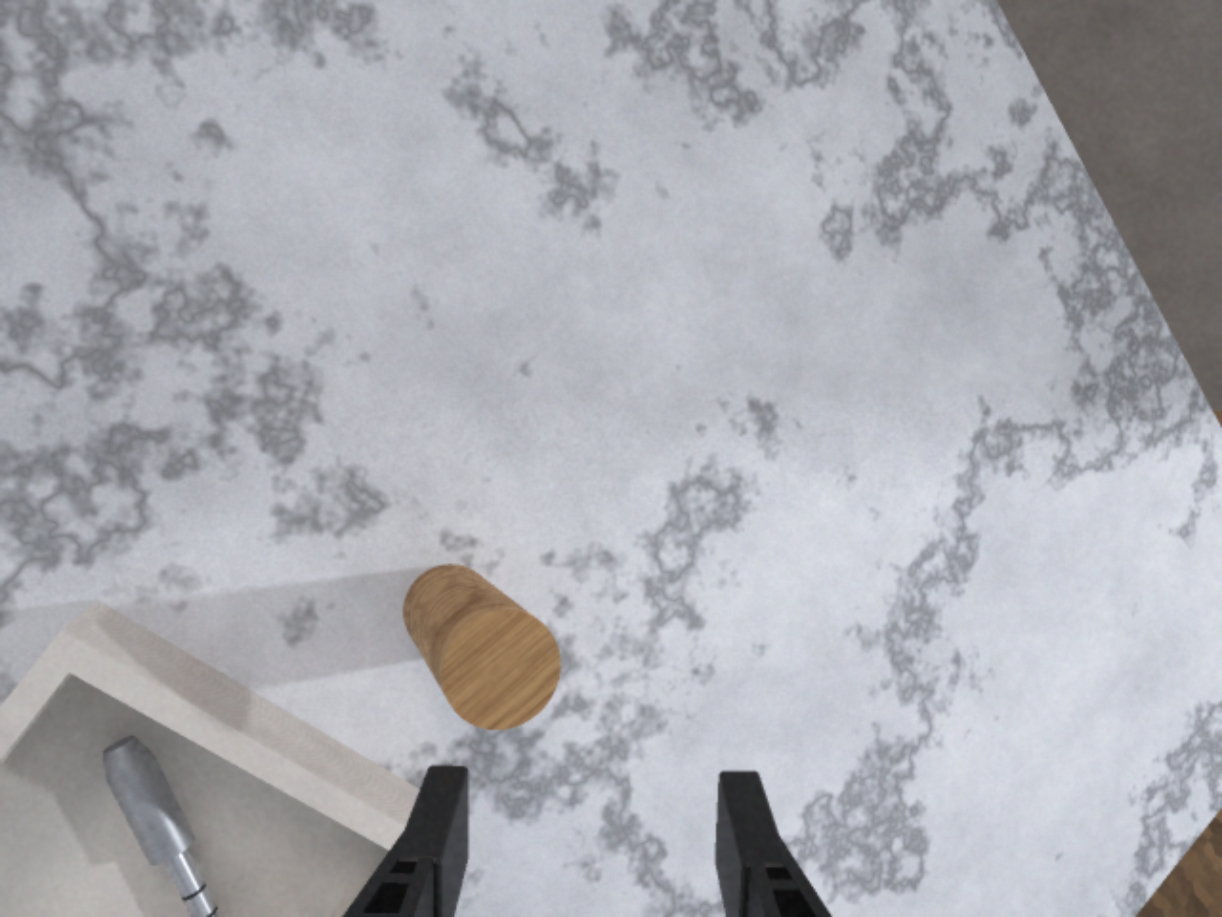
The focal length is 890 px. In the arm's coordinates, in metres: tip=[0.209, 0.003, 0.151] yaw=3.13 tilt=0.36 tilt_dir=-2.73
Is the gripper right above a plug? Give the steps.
Plug: pixel (157, 820)
Where the gripper would land: (482, 674)
Offset right in the picture ≈ -0.088 m
Offset up in the picture ≈ -0.029 m
Picture right, in the arm's axes = (cos(yaw), sin(yaw)) = (cos(3.13), sin(3.13)) = (-1.000, 0.012)
Picture up, in the arm's axes = (-sin(yaw), cos(yaw)) = (-0.012, -1.000)
Move = offset right · picture right + offset up · picture up = -0.088 · (-1.000, 0.012) + (-0.029) · (-0.012, -1.000) = (0.088, 0.028) m
Target = tip + move = (0.209, 0.003) + (0.088, 0.028) = (0.297, 0.031) m
Distance to move = √(0.088² + 0.028²) = 0.092 m
Lined up (within 0.02 m)? 0.092 ≥ 0.02, so no
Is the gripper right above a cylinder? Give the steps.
Cylinder: pixel (482, 648)
Where the gripper would land: (482, 674)
Offset right in the picture ≈ -0.015 m
Offset up in the picture ≈ 0.026 m
Picture right, in the arm's axes = (cos(yaw), sin(yaw)) = (cos(3.13), sin(3.13)) = (-1.000, 0.012)
Picture up, in the arm's axes = (-sin(yaw), cos(yaw)) = (-0.012, -1.000)
Move = offset right · picture right + offset up · picture up = -0.015 · (-1.000, 0.012) + 0.026 · (-0.012, -1.000) = (0.015, -0.026) m
Target = tip + move = (0.209, 0.003) + (0.015, -0.026) = (0.224, -0.023) m
Distance to move = √(0.015² + (-0.026)²) = 0.030 m
Lined up (within 0.02 m)? 0.030 ≥ 0.02, so no
